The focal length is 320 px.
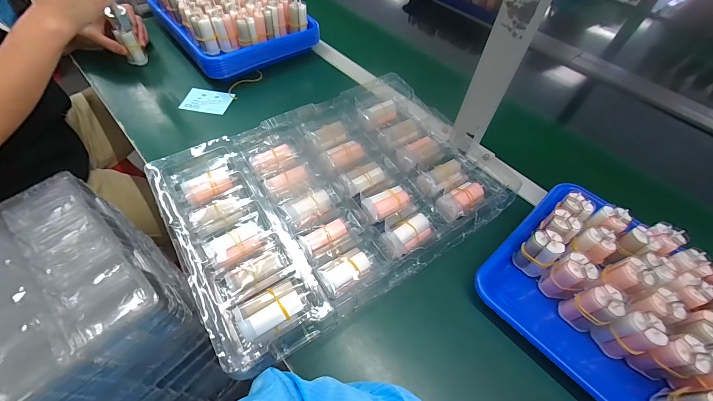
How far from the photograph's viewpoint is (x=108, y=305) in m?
0.408

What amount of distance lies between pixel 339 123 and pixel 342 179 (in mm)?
119

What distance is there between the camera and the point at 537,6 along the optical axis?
34.0cm

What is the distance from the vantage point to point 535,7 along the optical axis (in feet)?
1.120

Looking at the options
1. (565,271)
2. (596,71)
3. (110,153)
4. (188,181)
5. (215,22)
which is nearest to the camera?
(565,271)

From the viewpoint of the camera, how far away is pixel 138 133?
1.721 feet

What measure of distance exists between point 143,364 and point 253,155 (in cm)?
33.0

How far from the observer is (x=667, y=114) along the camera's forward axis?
2.263 ft

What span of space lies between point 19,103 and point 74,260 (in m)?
0.239

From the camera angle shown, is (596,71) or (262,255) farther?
(596,71)

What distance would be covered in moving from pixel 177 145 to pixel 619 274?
640mm

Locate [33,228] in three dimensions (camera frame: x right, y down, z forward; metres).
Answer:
(-0.462, 0.040, 0.451)

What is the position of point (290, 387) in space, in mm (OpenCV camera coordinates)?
(-55, 156, 262)

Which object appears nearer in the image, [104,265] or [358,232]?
[358,232]

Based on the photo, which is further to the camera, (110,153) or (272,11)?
(110,153)

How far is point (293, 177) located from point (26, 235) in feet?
1.259

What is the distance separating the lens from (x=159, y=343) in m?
0.436

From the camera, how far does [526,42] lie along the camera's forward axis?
37.7cm

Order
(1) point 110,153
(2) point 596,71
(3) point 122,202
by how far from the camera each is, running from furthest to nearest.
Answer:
(2) point 596,71
(1) point 110,153
(3) point 122,202

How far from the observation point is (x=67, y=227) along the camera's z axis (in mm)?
461

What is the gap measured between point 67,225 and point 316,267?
1.280 feet

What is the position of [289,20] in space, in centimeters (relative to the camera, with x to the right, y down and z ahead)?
(-13.6, -36.2, 63.7)

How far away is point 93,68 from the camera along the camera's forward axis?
2.022ft
